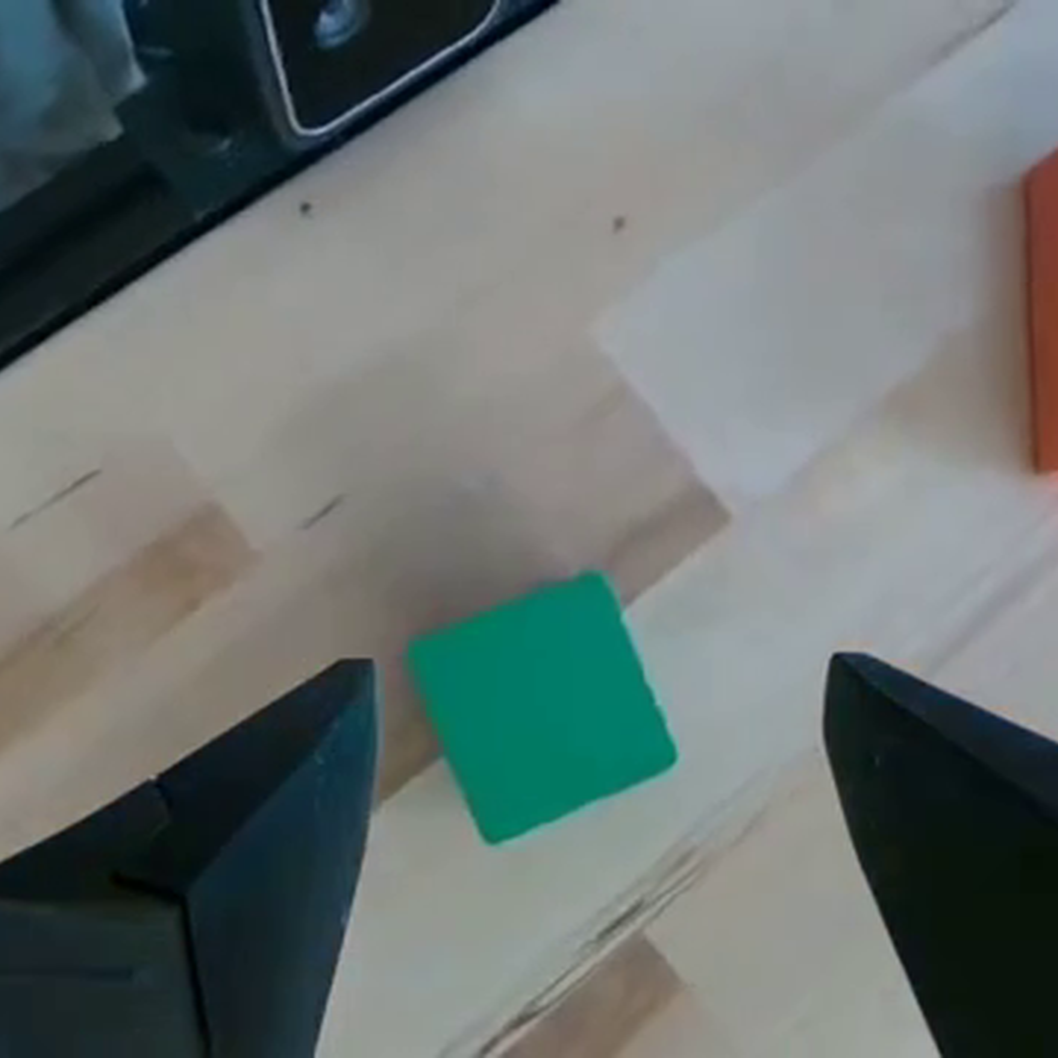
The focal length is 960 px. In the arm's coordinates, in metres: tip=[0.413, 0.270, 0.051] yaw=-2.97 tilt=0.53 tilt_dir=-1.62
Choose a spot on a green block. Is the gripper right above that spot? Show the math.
Green block: pixel (533, 680)
Spot straight below the gripper: (574, 694)
Gap right in the image ≈ -0.006 m
Gap up in the image ≈ 0.002 m
Image right, in the arm's axes = (cos(yaw), sin(yaw)) = (cos(-2.97), sin(-2.97)) = (-0.985, -0.171)
Image up, in the arm's axes = (-sin(yaw), cos(yaw)) = (0.171, -0.985)
Move = gap right * image right + gap up * image up = -0.006 * (-0.985, -0.171) + 0.002 * (0.171, -0.985) = (0.006, -0.001) m
Goal = tip + move = (0.413, 0.270) + (0.006, -0.001) = (0.419, 0.269) m
Length of the move = sqrt(0.006^2 + (-0.001)^2) = 0.006 m
Lined up (within 0.02 m)? 0.006 < 0.02, so yes
